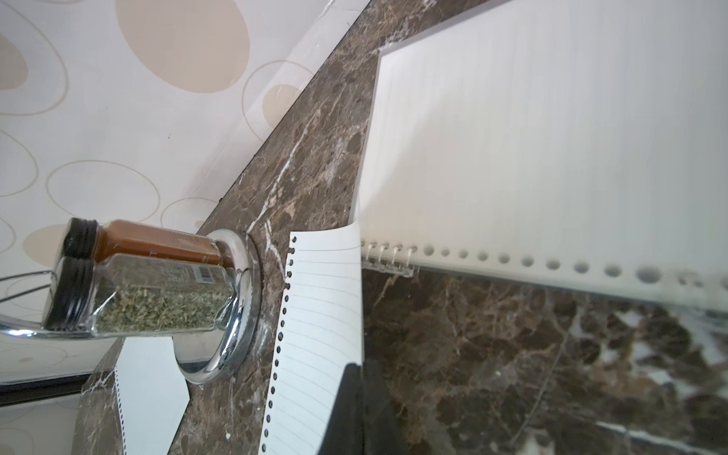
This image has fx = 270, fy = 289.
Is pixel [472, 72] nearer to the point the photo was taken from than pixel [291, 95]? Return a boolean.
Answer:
true
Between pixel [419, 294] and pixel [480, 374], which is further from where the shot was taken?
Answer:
pixel [419, 294]
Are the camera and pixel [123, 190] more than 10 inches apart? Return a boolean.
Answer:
true
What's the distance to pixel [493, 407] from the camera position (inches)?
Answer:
4.9 inches
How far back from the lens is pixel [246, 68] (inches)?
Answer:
11.2 inches
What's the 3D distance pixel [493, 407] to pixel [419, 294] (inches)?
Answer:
2.3 inches
